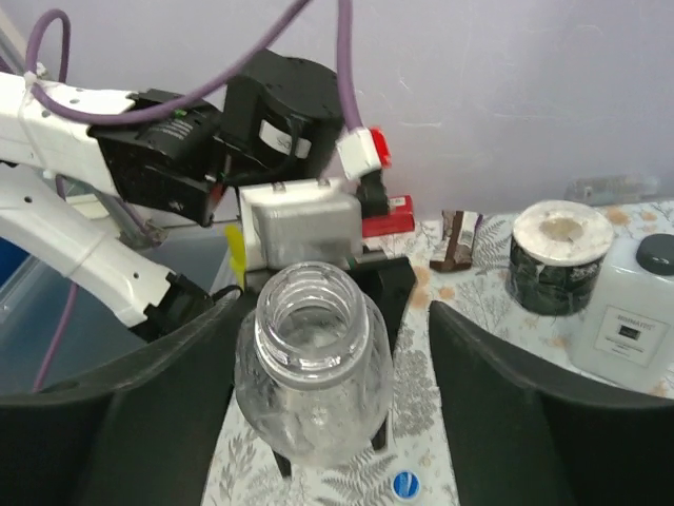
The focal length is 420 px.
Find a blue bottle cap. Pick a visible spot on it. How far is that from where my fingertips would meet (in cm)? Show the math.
Where the fingertips would meet: pixel (333, 310), depth: about 14.9 cm
Blue bottle cap: pixel (405, 485), depth: about 39.4 cm
Forward = object depth - fingertip depth = 39.4 - 14.9 = 24.5 cm
Right of the fingertips: about 6.7 cm
Down from the fingertips: about 19.9 cm
Total distance = sqrt(forward^2 + right^2 + down^2) = sqrt(24.5^2 + 6.7^2 + 19.9^2) = 32.3 cm
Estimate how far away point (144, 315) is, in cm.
44.8
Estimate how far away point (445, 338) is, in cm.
12.6
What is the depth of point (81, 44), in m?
0.573
